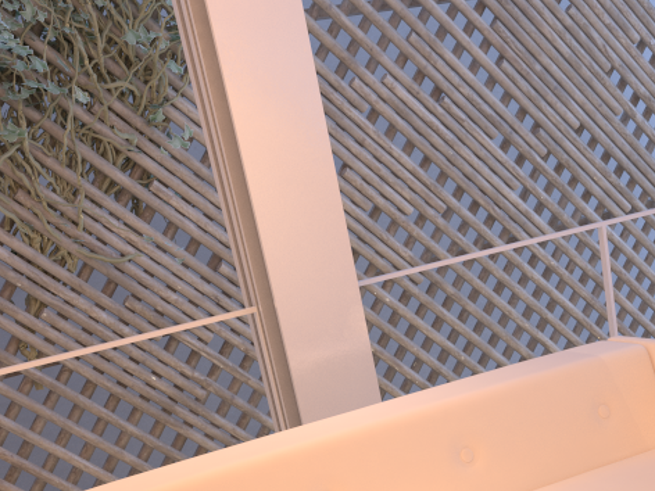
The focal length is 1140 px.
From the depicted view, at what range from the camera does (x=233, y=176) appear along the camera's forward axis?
2.00m

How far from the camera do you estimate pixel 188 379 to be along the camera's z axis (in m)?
3.59

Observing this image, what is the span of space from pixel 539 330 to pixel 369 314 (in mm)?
713

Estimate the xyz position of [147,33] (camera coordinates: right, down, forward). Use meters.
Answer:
(-0.47, -0.52, 3.48)

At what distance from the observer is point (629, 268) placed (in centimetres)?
446

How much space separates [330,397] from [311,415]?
0.05 m

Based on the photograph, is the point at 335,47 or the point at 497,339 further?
the point at 497,339

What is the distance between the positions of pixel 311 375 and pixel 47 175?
5.33 ft

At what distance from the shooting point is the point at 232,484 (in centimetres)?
151

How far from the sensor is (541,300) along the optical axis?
5636 millimetres

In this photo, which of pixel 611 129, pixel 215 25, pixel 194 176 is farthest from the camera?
pixel 611 129

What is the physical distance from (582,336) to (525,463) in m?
4.20

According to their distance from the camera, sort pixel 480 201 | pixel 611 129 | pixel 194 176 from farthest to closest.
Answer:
pixel 611 129
pixel 480 201
pixel 194 176

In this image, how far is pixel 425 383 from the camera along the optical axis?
3.93 metres

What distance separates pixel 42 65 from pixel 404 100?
1.15m

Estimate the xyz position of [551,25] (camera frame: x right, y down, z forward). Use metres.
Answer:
(0.76, -0.70, 4.22)

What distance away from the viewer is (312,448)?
156cm

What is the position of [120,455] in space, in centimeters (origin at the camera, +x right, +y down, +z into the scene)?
(-61, 60, 341)

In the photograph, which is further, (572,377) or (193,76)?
(193,76)

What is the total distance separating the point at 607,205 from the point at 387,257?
96 centimetres

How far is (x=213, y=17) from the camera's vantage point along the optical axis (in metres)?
1.91

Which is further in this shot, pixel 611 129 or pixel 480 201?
pixel 611 129

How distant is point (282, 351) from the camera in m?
2.02
